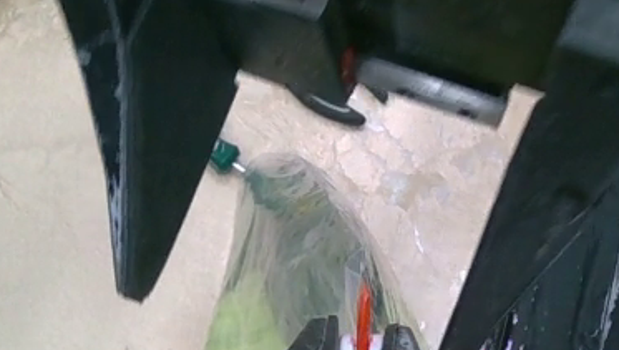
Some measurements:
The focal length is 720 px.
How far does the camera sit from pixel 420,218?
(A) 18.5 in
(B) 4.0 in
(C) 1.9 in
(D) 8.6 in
(A) 18.5 in
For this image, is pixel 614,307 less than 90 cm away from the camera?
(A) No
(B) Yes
(B) Yes
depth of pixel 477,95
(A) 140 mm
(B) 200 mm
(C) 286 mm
(B) 200 mm
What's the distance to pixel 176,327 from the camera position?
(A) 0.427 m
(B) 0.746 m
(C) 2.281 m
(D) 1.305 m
(A) 0.427 m
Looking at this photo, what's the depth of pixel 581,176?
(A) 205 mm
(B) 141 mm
(B) 141 mm
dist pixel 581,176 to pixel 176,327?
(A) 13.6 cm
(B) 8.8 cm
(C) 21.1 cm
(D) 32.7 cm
(D) 32.7 cm
